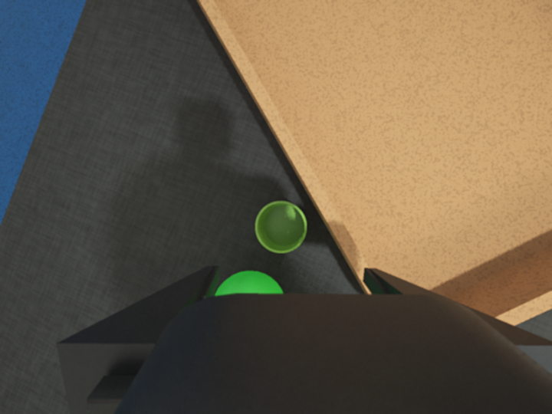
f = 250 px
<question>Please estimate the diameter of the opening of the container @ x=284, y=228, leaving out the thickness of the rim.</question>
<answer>0.032m</answer>
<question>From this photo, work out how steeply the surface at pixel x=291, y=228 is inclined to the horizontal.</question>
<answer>0°</answer>
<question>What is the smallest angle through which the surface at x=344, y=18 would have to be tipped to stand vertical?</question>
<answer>90°</answer>
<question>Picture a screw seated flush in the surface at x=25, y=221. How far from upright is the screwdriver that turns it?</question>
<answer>0°</answer>
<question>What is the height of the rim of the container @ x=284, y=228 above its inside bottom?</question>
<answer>0.023m</answer>
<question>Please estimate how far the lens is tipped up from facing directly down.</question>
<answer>8°</answer>
